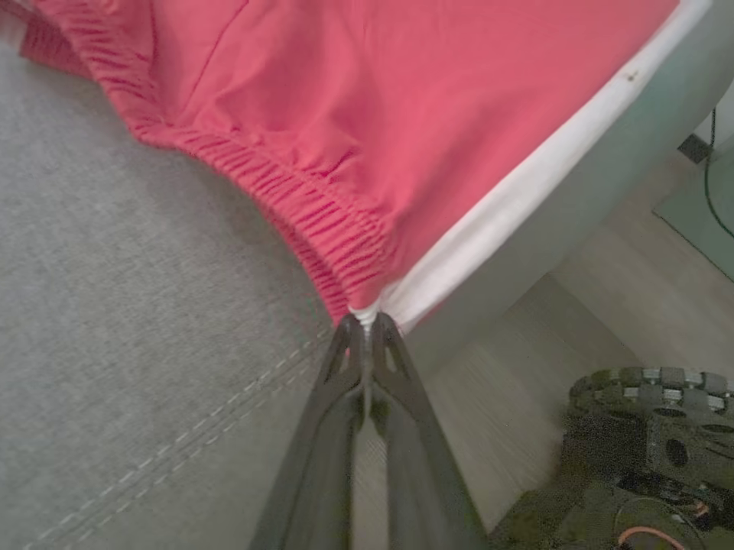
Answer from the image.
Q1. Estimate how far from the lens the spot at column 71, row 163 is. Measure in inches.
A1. Depth: 5.5 inches.

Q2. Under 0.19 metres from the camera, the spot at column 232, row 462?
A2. yes

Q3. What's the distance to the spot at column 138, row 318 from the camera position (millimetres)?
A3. I'd say 130 millimetres.

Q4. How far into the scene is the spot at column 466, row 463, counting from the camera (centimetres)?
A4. Maybe 41.0 centimetres.

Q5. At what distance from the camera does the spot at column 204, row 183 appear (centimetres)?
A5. Its depth is about 15.3 centimetres.

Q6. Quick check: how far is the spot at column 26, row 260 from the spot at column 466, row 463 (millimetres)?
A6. About 426 millimetres, straight-line.

